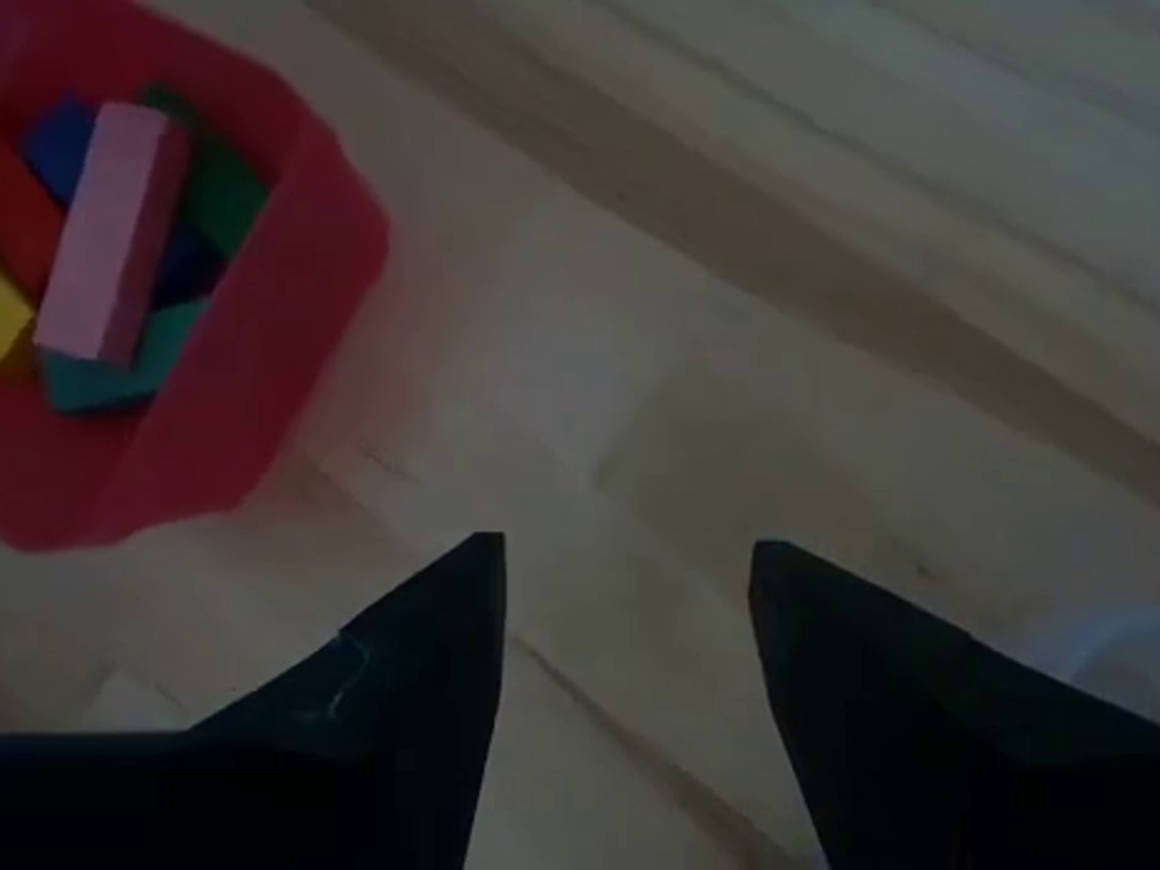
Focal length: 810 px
Seen from the camera, the offset of the blue block at (53, 147) from the green block at (224, 190) is 0.062 m left, 0.018 m up and 0.015 m forward.
The direction the long pink block at (125, 197) must move sideways to be horizontally centred in the image is right.
